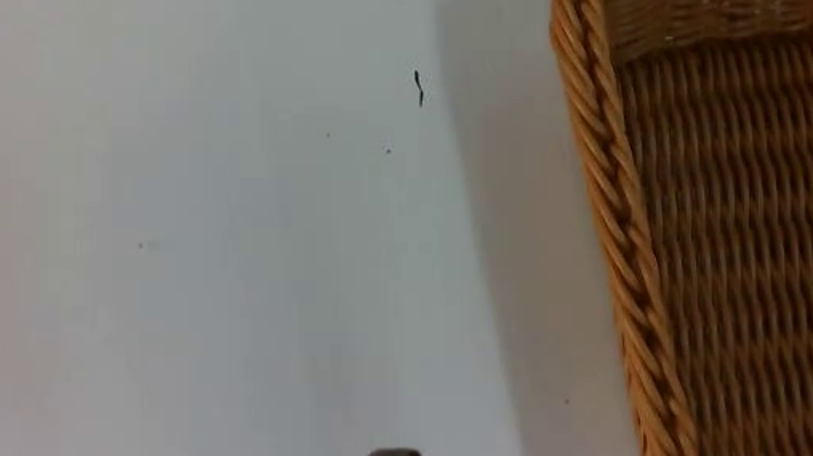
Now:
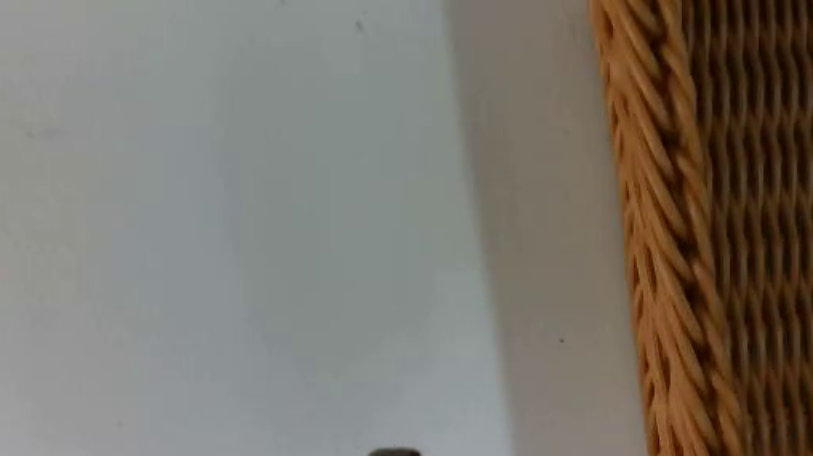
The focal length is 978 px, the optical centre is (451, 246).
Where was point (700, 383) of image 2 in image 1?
[661, 409]
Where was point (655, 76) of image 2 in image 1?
[607, 169]
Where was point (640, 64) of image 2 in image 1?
[595, 161]
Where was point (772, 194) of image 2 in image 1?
[734, 272]
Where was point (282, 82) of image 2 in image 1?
[324, 198]
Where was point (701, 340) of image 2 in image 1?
[659, 373]
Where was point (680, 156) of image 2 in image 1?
[632, 229]
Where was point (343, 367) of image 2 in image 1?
[378, 426]
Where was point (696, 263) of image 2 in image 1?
[651, 313]
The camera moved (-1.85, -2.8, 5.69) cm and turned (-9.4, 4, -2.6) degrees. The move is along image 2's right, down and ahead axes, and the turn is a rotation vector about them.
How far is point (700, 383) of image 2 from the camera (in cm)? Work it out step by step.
In image 1: (661, 409)
Lens distortion: small
With the camera's turn undone = (661, 409) rotated by (9.4, -4, 2.6) degrees = (584, 254)
Shift in y = 254 − 383 = -129 px
Pixels from centre = 254 − 246 = 8 px
Depth = (focal length × move down − pixels from centre × move ahead) ÷ shift = (978 × (-2.8) − 8 × 5.69) ÷ (-129) = (-2738.4 − 45.52) ÷ (-129) = -2783.92 ÷ (-129) = 21.6 cm
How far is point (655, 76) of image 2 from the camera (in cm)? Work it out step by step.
In image 1: (607, 169)
Lens distortion: small
With the camera's turn undone = (607, 169) rotated by (9.4, -4, 2.6) degrees = (548, 11)
Shift in x = 548 − 655 = -107 px
Pixels from centre = 548 − 451 = 97 px
Depth = (focal length × move right − pixels from centre × move ahead) ÷ shift = (978 × (-1.85) − 97 × 5.69) ÷ (-107) = (-1809.3 − 551.93) ÷ (-107) = -2361.23 ÷ (-107) = 22.1 cm
